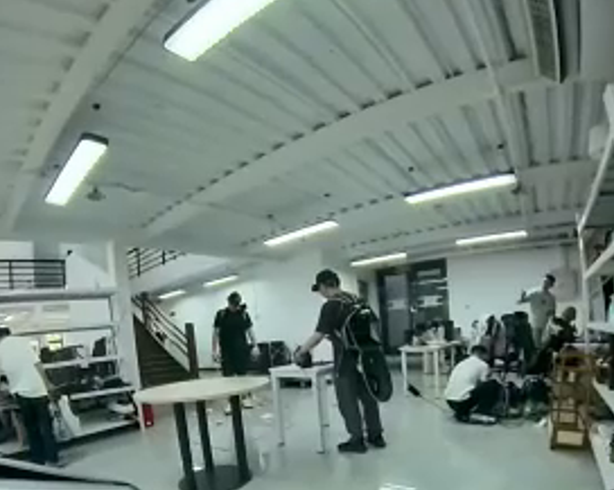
What's the camera's distance to the point at (x=240, y=486)? I need it in cm. Return JSON. Answer: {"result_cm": 190}
Which object lies further away from the lens, the point at (x=111, y=254) or the point at (x=64, y=436)? Return JSON. Answer: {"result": "point at (x=111, y=254)"}
At what distance from the camera does the point at (x=536, y=362) appear? I need it in cm. Return JSON. Answer: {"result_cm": 367}
How far is the point at (x=235, y=276) from me, looking through this camera? I need it in cm. Return JSON. Answer: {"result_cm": 517}
Is it the point at (x=172, y=75) or the point at (x=274, y=488) that's farther from the camera? Return JSON. Answer: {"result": "point at (x=172, y=75)"}
If you stretched a string from the point at (x=111, y=254) straight to the point at (x=274, y=488), how long would it be? I need it in cm. Return JSON. Answer: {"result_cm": 388}
